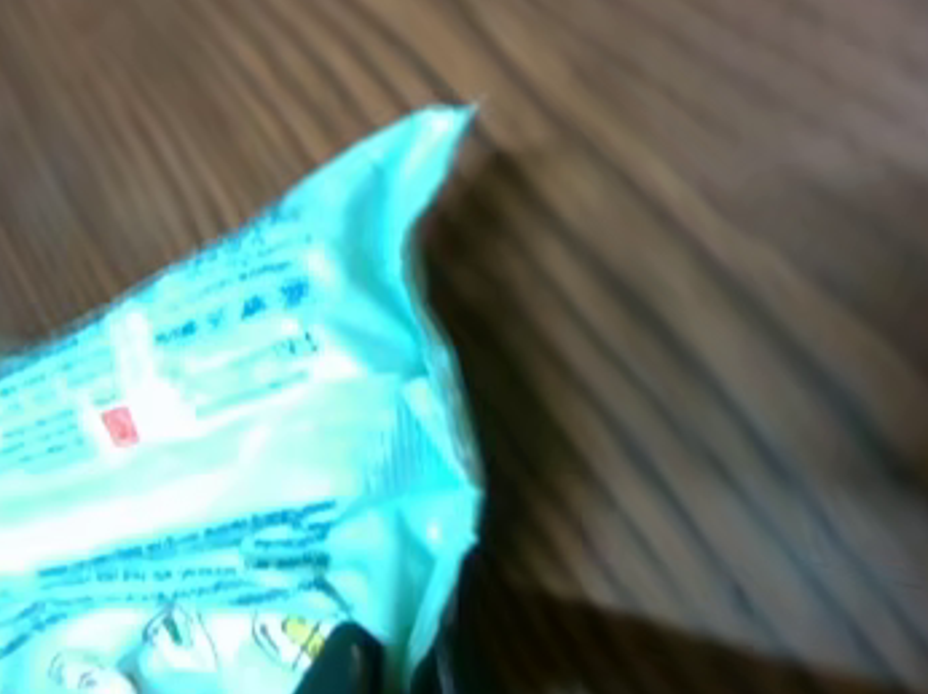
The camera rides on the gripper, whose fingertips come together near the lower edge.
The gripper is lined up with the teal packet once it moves 0.03 metres to the left and 0.01 metres up.
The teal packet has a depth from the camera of 0.11 metres.
